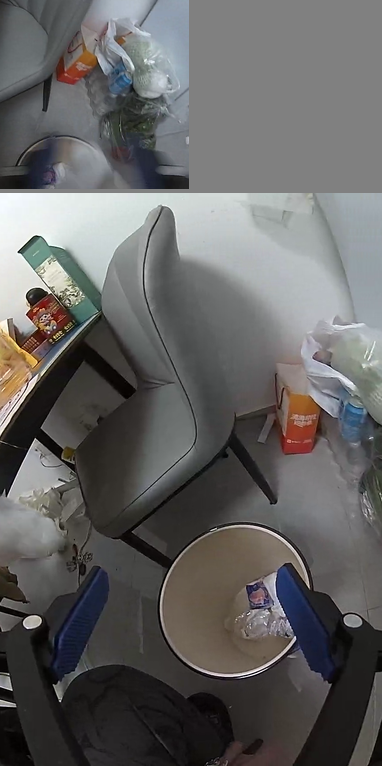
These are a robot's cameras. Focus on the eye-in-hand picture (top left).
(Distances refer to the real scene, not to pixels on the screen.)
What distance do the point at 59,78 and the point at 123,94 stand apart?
0.39 metres

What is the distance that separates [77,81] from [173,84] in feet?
1.76

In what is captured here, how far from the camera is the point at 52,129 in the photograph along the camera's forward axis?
0.89 m

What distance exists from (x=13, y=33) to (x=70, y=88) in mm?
554

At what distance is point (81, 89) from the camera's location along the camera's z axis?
1.08 metres

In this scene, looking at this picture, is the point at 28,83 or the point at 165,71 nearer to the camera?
the point at 28,83

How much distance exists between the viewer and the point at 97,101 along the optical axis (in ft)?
3.22

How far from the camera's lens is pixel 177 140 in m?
1.15

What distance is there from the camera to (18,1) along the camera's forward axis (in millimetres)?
610

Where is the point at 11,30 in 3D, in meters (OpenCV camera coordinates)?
(-0.272, -0.210, 0.548)

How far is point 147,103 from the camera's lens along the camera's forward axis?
755 mm

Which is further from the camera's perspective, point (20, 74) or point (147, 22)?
point (147, 22)

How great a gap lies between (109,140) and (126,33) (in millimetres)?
525

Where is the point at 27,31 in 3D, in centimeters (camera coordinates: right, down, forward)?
(-22.3, -21.2, 57.3)

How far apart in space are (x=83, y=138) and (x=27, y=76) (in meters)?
0.54

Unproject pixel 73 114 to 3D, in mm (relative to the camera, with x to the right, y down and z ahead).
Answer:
(-112, 106, 981)

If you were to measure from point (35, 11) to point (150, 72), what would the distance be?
507 millimetres

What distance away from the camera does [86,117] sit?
1005 mm

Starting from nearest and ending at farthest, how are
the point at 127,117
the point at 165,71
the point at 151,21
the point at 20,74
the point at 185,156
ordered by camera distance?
the point at 20,74
the point at 165,71
the point at 127,117
the point at 151,21
the point at 185,156

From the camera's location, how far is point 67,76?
100.3cm

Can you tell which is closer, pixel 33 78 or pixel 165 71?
pixel 33 78

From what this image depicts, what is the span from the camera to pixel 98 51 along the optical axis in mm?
897

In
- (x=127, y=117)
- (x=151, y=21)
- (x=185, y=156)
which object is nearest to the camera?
(x=127, y=117)
